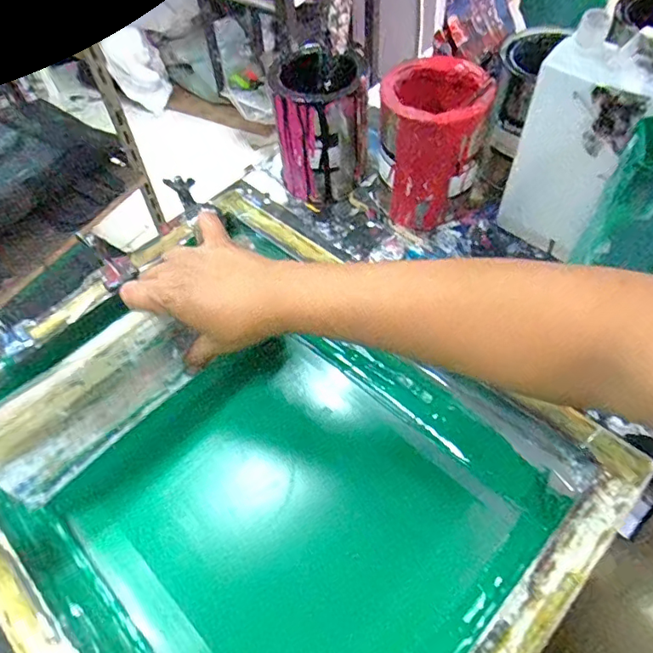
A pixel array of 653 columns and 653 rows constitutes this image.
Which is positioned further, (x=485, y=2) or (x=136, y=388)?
(x=485, y=2)

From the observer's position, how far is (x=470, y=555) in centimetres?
39.5

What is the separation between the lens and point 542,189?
51.7cm

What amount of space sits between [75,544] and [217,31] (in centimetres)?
188.9

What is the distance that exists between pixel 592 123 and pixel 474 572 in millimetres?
376

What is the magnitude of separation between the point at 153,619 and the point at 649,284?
1.333 ft

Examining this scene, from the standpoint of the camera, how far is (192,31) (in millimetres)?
2021

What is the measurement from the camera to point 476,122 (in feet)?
1.65

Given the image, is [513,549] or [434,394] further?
[434,394]

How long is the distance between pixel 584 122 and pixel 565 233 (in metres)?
0.12

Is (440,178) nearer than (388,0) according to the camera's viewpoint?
Yes

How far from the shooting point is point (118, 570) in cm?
41.1

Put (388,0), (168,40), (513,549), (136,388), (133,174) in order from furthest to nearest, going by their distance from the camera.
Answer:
(168,40) → (388,0) → (133,174) → (136,388) → (513,549)

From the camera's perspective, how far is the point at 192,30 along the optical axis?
2.02 m

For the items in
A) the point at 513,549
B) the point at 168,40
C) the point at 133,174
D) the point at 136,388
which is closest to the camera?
the point at 513,549

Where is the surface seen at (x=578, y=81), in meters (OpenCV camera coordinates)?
(0.205, -0.200, 0.421)

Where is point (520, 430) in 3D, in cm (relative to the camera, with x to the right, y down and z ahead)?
(16.5, 8.8, 43.8)

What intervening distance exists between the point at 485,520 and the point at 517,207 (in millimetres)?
324

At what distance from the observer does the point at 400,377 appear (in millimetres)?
489

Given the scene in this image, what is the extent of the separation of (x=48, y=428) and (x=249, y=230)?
0.947ft

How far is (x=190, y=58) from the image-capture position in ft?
6.86

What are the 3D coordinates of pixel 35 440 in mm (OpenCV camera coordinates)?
(-220, 86, 391)

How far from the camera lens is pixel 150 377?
44.2 centimetres
